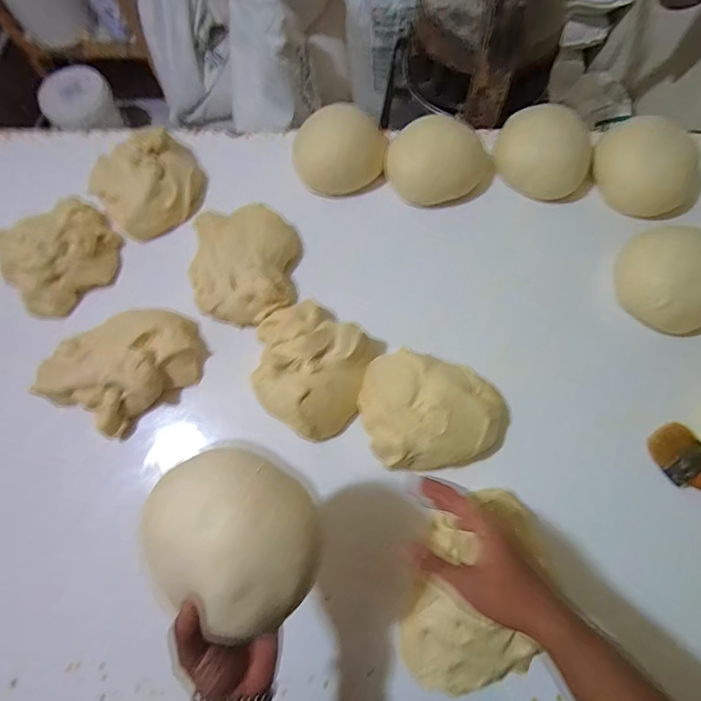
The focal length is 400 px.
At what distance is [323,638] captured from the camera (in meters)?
0.510

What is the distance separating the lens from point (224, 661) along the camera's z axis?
1.062 feet

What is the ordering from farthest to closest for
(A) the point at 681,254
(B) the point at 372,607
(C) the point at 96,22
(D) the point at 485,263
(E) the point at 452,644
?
(C) the point at 96,22, (D) the point at 485,263, (A) the point at 681,254, (B) the point at 372,607, (E) the point at 452,644

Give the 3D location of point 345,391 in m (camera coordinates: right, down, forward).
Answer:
(-0.008, 0.064, 0.592)

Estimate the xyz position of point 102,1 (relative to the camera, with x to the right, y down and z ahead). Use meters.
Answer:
(-0.999, -1.395, 1.714)

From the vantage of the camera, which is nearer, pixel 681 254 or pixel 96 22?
pixel 681 254

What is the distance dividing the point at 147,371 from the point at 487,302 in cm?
63.5

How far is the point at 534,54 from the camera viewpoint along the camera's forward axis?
74.2 cm

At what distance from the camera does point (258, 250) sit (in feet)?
2.189

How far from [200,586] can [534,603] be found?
0.901ft

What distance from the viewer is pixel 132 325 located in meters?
0.626

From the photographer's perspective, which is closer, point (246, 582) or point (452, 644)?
point (246, 582)

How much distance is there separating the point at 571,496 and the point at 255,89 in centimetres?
179.6

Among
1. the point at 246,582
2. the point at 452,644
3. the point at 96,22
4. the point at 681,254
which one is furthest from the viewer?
the point at 96,22

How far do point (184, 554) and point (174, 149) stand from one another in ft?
2.406

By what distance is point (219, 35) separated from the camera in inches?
69.91

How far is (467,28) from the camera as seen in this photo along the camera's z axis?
2.631 ft

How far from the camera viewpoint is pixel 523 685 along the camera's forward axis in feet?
1.549

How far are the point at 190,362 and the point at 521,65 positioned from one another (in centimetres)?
77.2

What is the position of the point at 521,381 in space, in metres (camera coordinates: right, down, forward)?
(0.342, 0.064, 0.779)

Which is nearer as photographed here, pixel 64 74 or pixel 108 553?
pixel 108 553

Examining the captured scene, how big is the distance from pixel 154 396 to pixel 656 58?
129.2 cm

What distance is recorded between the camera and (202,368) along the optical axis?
65.7cm
